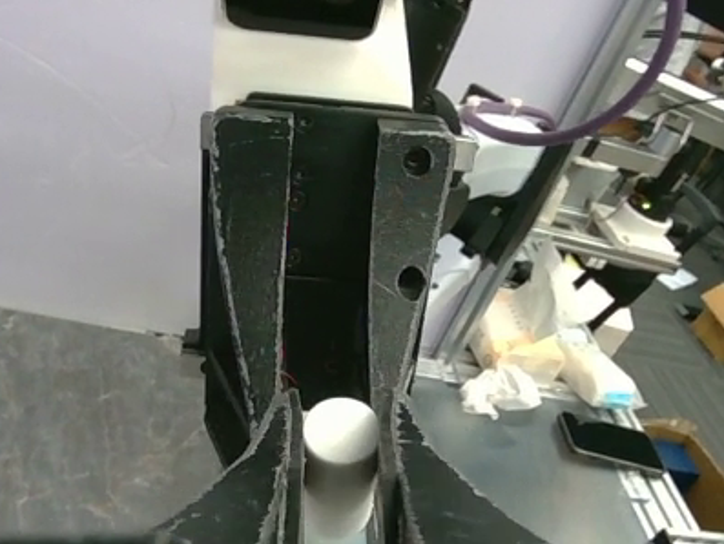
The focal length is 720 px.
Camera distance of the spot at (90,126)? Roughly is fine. Roughly 73 centimetres
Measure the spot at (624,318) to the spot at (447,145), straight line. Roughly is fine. Roughly 246 centimetres
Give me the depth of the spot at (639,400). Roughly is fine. Roughly 100 centimetres
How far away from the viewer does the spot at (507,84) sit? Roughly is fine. Roughly 75 centimetres
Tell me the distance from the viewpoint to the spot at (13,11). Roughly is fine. Roughly 66 centimetres
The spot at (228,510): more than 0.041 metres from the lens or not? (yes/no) Yes
